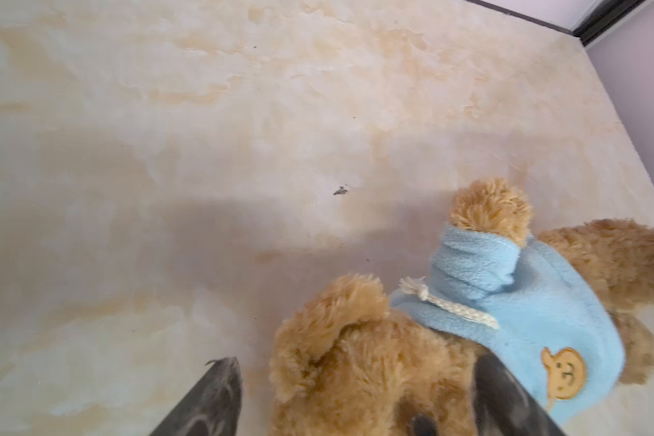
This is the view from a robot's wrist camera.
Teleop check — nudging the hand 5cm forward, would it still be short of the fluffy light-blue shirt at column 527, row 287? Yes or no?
yes

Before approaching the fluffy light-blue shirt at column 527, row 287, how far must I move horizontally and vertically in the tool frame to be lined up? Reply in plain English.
Go 10.7cm right and 6.2cm down.

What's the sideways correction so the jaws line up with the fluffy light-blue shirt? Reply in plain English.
Roughly 10.7cm right.

